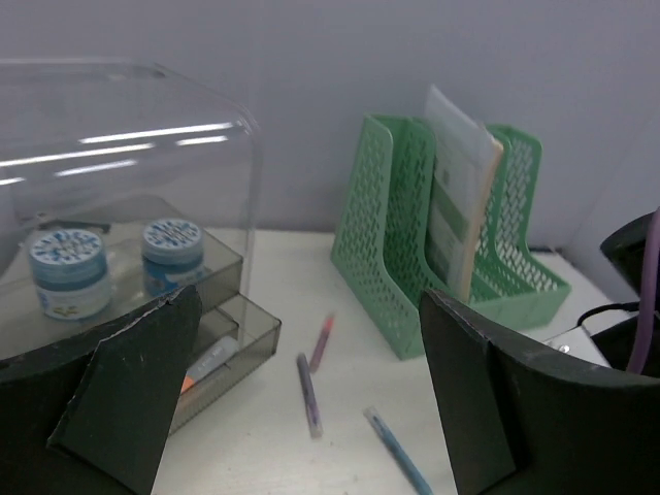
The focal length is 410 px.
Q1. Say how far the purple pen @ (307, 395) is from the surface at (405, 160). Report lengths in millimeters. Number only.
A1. 395

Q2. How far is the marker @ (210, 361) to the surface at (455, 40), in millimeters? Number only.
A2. 626

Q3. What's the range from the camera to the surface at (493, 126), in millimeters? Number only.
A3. 737

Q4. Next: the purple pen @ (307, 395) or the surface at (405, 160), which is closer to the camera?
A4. purple pen @ (307, 395)

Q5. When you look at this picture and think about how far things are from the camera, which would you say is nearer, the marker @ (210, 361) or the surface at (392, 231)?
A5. marker @ (210, 361)

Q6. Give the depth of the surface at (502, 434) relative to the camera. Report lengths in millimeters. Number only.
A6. 82

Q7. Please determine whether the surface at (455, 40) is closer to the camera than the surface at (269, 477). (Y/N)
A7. N

